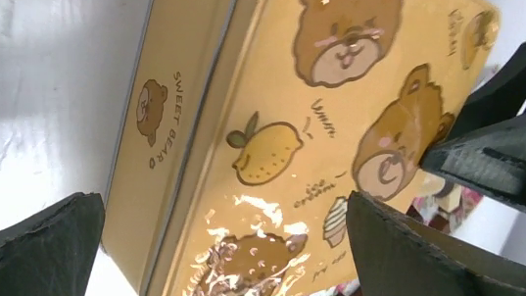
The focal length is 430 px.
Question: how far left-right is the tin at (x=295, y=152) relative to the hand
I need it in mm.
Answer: right: 30

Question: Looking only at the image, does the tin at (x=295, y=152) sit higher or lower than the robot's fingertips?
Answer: higher

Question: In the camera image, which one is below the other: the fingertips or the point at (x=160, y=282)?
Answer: the point at (x=160, y=282)

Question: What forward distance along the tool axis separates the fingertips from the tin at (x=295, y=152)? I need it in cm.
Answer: 3.0

